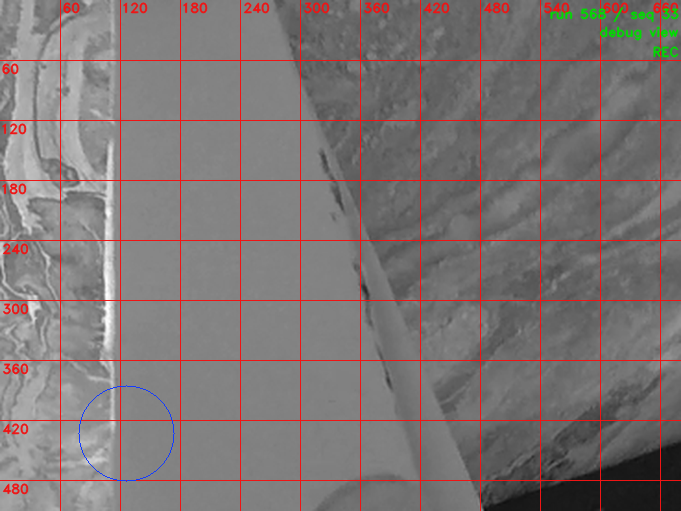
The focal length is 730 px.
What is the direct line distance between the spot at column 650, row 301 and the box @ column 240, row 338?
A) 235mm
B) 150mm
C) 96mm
A)
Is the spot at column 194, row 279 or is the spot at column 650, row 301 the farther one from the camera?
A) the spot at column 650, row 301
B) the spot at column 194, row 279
A)
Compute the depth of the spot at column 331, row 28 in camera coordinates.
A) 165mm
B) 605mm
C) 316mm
A)
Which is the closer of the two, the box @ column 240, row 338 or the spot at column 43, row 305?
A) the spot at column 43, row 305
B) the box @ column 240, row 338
B)
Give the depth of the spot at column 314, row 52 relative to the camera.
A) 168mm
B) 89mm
A)
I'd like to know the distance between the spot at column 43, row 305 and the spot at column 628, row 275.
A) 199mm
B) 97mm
A)
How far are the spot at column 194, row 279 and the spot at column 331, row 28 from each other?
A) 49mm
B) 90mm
B)
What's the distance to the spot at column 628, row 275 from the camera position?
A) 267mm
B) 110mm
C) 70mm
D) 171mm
A)
